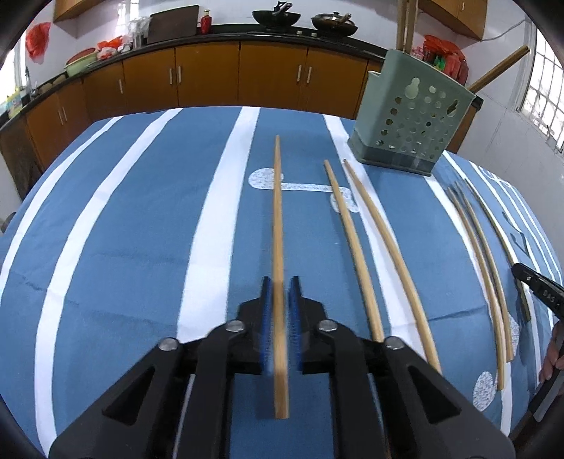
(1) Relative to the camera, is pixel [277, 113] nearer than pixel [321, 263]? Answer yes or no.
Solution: No.
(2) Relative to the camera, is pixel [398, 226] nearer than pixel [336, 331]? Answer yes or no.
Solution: No.
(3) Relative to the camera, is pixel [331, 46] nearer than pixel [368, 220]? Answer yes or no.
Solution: No.
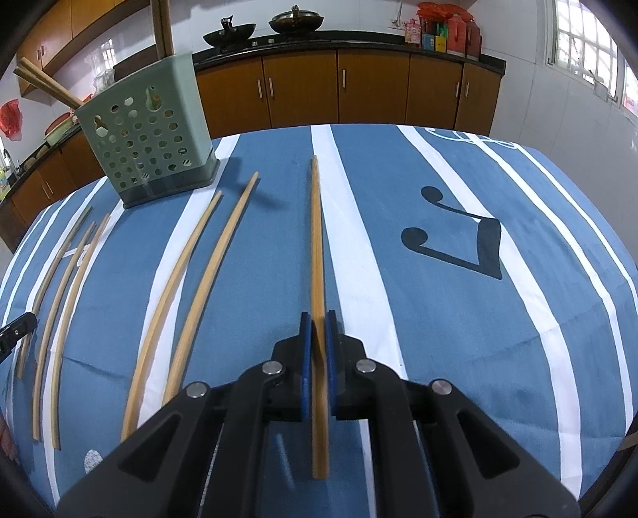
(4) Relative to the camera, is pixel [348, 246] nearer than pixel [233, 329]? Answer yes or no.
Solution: No.
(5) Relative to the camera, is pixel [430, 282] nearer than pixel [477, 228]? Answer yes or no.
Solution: Yes.
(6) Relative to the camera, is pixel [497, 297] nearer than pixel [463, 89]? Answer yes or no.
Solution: Yes.
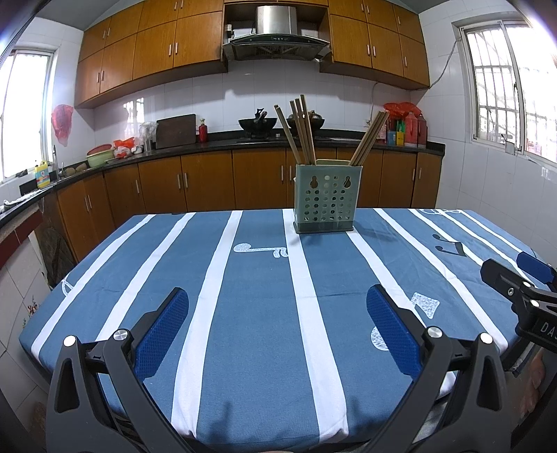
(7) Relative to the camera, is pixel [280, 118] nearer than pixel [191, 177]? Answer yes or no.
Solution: Yes.
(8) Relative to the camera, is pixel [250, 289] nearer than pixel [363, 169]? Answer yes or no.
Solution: Yes.
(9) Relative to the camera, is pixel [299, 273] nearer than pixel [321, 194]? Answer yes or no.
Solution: Yes.
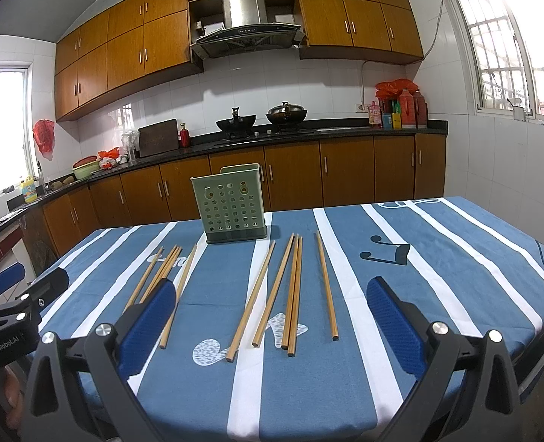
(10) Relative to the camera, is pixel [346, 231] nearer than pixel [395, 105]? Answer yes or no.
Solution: Yes.
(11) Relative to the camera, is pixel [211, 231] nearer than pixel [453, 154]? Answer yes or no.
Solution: Yes.
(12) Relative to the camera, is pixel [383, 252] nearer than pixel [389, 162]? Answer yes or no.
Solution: Yes.
